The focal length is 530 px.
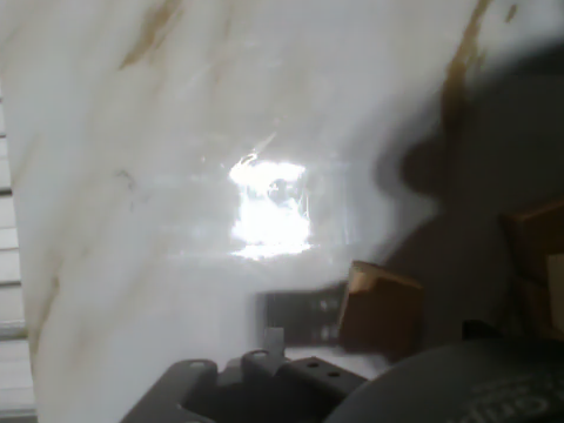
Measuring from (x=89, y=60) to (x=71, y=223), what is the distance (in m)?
0.081

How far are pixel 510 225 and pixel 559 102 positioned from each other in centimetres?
6.2

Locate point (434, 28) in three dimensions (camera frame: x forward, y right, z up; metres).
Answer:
(0.248, 0.071, 0.085)

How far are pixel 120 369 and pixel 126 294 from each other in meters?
0.038

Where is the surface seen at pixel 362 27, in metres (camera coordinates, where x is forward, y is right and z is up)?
(0.250, 0.038, 0.086)

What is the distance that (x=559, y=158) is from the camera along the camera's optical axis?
0.246 metres

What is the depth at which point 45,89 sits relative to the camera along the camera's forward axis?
0.264 m

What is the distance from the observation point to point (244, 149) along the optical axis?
257mm

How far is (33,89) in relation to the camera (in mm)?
264

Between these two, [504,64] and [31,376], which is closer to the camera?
[504,64]

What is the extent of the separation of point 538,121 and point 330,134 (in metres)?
0.095

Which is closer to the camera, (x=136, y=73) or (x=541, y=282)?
(x=541, y=282)

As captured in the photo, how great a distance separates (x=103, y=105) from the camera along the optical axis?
262 millimetres

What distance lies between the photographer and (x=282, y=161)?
0.840ft

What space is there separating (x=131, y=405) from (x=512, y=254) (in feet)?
0.657

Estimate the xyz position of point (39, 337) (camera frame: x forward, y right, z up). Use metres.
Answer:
(0.269, -0.123, -0.064)

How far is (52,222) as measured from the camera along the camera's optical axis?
0.266 meters

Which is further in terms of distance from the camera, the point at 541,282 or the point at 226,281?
the point at 226,281

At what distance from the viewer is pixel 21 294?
270mm

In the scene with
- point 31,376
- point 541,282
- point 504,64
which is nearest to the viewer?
point 541,282

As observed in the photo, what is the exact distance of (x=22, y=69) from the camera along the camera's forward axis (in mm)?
264

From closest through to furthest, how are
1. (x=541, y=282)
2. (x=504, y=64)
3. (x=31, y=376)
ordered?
1. (x=541, y=282)
2. (x=504, y=64)
3. (x=31, y=376)

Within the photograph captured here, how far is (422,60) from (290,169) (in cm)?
8.0
